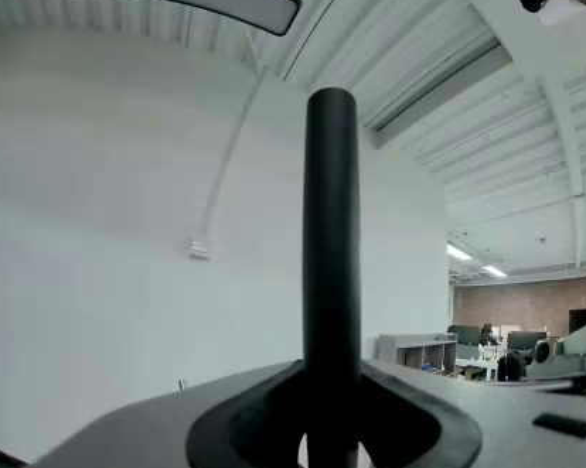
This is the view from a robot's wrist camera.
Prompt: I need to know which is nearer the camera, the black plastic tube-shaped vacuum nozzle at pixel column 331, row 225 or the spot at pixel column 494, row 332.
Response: Should be the black plastic tube-shaped vacuum nozzle at pixel column 331, row 225.

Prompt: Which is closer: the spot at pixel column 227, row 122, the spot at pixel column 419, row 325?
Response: The spot at pixel column 227, row 122 sits closer.

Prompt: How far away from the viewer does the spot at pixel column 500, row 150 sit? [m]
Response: I'd estimate 1.34 meters.

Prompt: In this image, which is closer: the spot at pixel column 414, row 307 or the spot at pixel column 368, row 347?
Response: Looks like the spot at pixel column 368, row 347.

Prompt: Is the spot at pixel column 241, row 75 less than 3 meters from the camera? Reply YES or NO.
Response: YES

